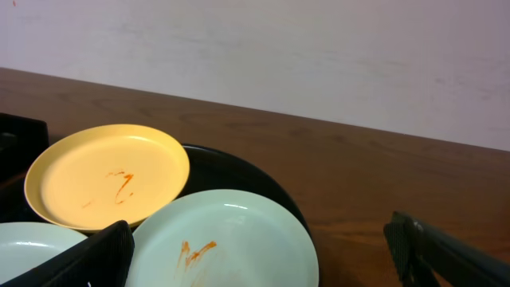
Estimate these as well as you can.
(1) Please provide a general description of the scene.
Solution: Several pale plates, one of them yellowish, sit on the left side of a dark brown surface, with a black object partly visible behind them. A plain, light-coloured wall fills the background. Dark gripper fingers are visible at the lower left and right edges of the photo.
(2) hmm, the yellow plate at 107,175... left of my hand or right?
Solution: Left
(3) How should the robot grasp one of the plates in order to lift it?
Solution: Pinch it by the rim.
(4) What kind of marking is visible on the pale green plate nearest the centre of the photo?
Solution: Short orange-brown streaks.
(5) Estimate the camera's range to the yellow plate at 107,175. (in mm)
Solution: 333 mm
